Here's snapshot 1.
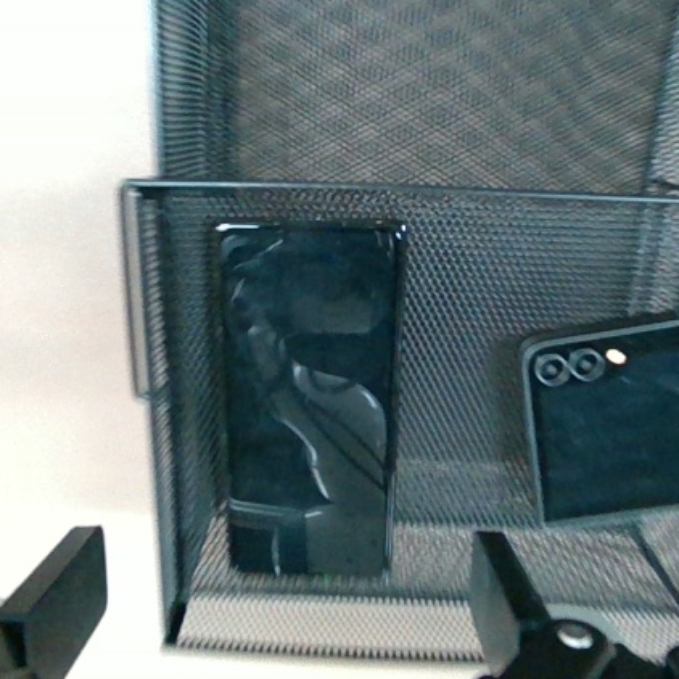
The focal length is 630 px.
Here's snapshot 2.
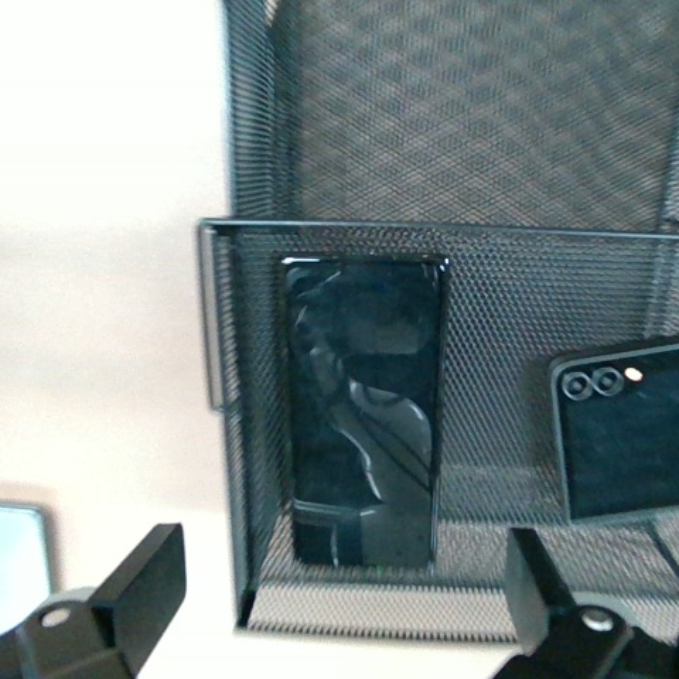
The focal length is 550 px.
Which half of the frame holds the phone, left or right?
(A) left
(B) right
B
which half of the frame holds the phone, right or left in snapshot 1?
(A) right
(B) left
A
